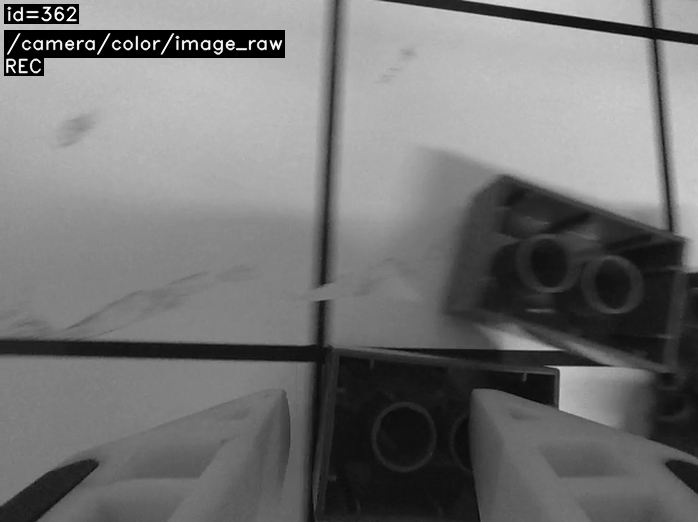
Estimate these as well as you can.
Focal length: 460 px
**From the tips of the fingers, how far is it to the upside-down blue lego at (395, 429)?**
1.1cm

